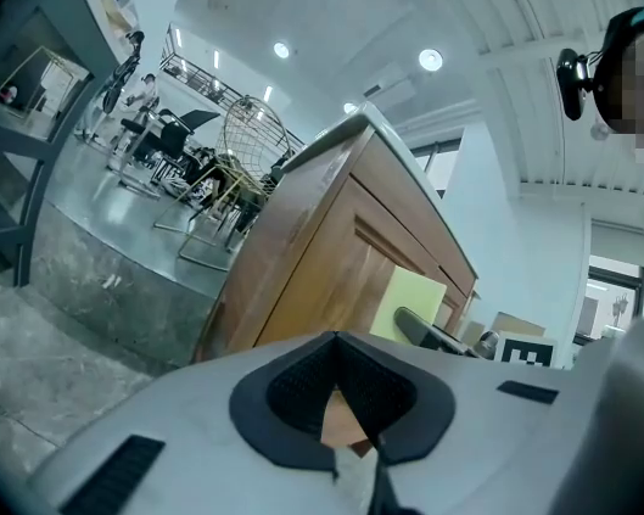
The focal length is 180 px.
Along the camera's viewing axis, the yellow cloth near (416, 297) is 0.227 m out.
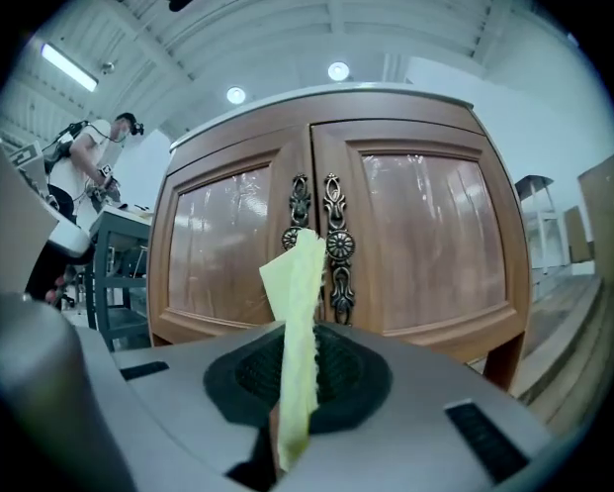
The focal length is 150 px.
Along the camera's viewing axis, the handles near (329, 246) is 0.117 m out.
